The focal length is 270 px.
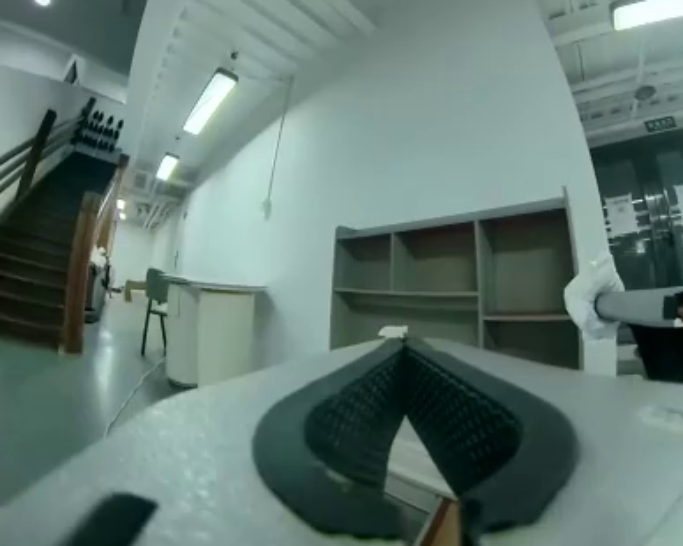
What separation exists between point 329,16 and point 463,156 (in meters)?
1.573

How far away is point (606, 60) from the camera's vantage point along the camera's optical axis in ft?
3.488

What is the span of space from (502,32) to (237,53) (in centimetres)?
208.9

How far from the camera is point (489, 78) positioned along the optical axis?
75.2 centimetres

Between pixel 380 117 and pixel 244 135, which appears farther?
pixel 244 135

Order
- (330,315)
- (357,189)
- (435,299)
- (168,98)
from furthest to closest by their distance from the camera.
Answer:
(168,98)
(357,189)
(330,315)
(435,299)

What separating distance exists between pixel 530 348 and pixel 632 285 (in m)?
2.838

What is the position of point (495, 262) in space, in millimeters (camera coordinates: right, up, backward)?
(479, 18, -755)

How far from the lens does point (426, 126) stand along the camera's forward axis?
38.37 inches

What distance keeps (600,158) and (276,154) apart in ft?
11.829

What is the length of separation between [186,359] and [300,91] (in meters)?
2.148

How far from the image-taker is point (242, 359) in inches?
55.31

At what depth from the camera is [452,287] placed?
2.802ft

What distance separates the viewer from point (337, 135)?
1.413 metres

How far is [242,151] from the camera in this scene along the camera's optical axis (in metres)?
2.548

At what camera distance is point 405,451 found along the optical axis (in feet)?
1.749

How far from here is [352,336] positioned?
45.98 inches

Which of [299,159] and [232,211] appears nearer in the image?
[299,159]

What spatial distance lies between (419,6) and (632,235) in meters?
3.171

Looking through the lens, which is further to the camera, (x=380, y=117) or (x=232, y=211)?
(x=232, y=211)

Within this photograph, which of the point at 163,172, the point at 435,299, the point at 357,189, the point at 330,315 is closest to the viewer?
the point at 435,299

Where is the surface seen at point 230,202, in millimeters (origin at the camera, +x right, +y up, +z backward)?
(-1135, 670, -2591)

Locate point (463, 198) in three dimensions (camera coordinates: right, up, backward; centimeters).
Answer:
(43.1, 25.5, -85.2)
